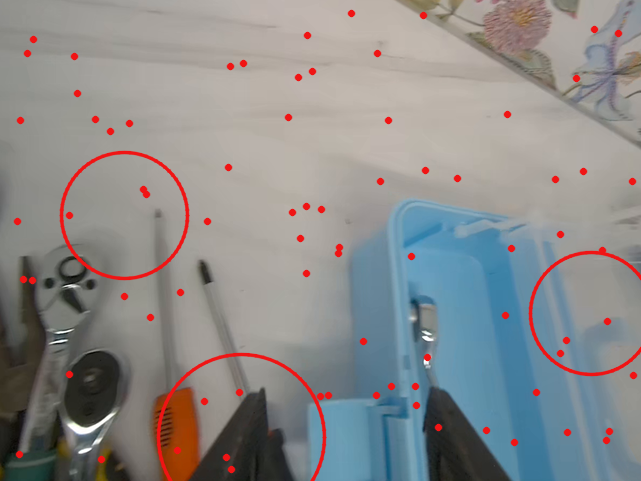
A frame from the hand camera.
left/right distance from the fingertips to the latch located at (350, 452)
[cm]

right by 0.3 centimeters

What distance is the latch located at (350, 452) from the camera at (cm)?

19.3 centimeters

